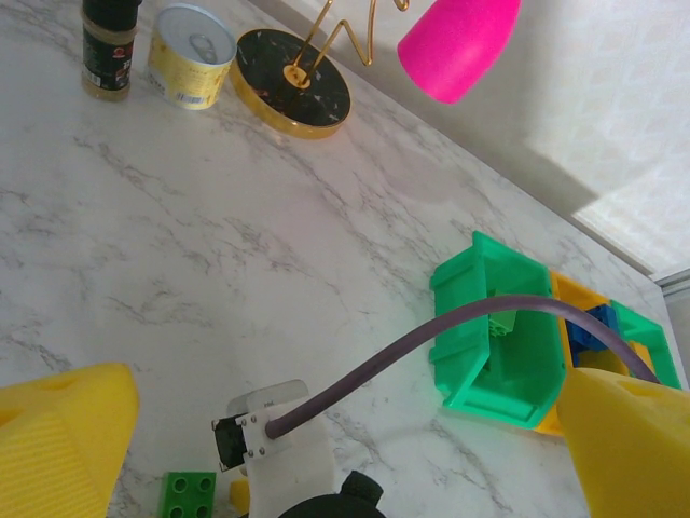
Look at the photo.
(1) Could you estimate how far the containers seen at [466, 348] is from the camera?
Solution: 40.3 cm.
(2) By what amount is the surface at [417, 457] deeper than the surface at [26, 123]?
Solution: 5.4 cm.
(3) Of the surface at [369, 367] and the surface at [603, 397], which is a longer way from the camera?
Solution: The surface at [369, 367].
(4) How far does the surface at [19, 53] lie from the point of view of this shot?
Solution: 36.0 cm.
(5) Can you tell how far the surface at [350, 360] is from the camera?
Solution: 40.0 cm.
